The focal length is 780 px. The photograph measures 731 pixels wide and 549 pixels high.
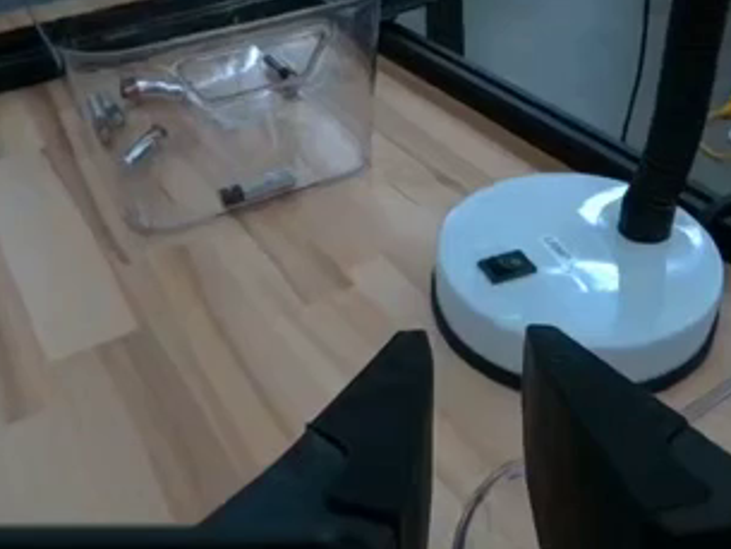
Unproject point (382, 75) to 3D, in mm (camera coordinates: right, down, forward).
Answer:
(12, -144, 555)

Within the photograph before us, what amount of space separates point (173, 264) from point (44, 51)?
283 millimetres

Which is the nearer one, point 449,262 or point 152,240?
point 449,262

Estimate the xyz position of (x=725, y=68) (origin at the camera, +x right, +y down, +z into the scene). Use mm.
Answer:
(1150, -660, 2421)

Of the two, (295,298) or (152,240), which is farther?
(152,240)

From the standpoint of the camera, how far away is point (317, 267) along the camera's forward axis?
1.265 feet

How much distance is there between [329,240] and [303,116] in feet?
0.230

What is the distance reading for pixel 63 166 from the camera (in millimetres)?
478

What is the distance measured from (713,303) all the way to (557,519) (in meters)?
0.252

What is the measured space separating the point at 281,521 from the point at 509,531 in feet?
0.740

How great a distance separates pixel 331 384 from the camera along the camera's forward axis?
1.066ft

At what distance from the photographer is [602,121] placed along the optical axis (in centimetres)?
221.0

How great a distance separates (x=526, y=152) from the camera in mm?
460

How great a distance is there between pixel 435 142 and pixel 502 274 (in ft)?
0.560

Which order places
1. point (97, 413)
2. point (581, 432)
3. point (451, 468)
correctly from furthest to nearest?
point (97, 413), point (451, 468), point (581, 432)

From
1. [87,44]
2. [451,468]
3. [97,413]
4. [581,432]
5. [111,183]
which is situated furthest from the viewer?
[87,44]

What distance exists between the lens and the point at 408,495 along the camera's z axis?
7.2 cm

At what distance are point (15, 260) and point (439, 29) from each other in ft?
1.235

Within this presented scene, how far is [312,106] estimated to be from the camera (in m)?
0.414

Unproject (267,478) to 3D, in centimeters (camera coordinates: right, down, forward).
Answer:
(-0.8, 1.7, 6.8)

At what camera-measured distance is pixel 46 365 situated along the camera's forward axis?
344 millimetres

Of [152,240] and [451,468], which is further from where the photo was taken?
[152,240]

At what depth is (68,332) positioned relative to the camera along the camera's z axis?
36.0cm
